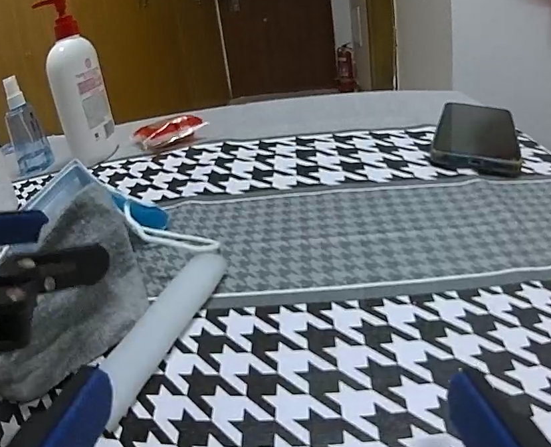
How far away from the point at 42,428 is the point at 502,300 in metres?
0.189

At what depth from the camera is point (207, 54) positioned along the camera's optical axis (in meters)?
3.074

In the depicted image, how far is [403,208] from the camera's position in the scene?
0.832 feet

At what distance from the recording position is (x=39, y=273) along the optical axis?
13.6 cm

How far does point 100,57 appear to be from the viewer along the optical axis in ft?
4.679

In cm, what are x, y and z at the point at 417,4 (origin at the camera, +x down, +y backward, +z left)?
(-89.7, -140.7, -56.5)

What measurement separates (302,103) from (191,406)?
42.5cm

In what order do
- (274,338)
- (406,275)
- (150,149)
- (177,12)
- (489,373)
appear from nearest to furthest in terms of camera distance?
(489,373), (274,338), (406,275), (150,149), (177,12)

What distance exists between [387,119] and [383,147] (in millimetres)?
80

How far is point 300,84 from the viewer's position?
378.0 cm

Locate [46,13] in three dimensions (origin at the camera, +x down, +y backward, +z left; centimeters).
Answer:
(-80.6, -120.6, 85.5)

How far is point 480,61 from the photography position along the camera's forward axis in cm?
113.0

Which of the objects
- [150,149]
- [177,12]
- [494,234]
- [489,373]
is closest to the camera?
[489,373]

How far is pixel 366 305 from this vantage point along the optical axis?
183 mm

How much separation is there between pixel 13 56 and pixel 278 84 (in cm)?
280.3

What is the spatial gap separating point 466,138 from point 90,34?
59.09 inches

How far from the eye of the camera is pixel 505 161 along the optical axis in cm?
27.7

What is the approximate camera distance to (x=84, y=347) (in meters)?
0.169

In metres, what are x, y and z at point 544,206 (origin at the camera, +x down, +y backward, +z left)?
(-0.015, -0.238, -0.186)

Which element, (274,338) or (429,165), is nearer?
(274,338)

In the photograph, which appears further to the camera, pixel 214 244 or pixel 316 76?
pixel 316 76

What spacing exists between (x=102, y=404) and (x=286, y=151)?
0.964 feet

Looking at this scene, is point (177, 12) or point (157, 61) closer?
point (157, 61)
